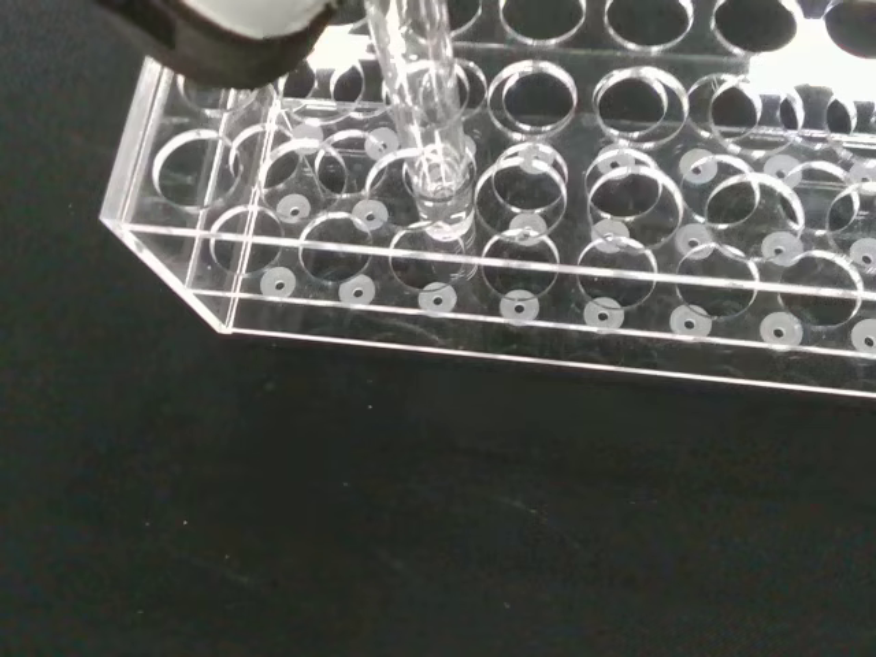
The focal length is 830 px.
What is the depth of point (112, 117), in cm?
27.9
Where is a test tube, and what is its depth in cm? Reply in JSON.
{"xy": [408, 28], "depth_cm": 16.8}
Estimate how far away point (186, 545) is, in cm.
23.1
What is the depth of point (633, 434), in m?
0.230
